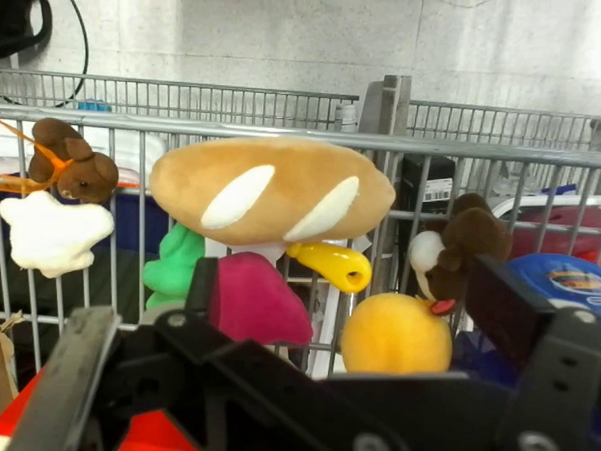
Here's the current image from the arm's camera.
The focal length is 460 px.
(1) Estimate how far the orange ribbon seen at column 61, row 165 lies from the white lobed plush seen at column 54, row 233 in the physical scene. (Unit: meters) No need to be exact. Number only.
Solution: 0.04
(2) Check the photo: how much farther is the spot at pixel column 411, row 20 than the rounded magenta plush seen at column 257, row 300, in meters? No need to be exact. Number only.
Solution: 0.67
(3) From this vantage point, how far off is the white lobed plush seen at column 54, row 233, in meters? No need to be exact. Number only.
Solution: 0.27
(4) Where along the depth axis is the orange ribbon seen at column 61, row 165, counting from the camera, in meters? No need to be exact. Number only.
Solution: 0.26
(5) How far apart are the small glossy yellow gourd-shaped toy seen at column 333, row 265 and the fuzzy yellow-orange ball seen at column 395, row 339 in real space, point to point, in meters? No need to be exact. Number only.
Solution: 0.06
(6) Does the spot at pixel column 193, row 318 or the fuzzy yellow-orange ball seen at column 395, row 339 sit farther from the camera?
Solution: fuzzy yellow-orange ball seen at column 395, row 339
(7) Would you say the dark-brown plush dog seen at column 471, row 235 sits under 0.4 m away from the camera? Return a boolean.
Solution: true
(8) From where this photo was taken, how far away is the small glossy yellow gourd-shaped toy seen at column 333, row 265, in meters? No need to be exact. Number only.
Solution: 0.30
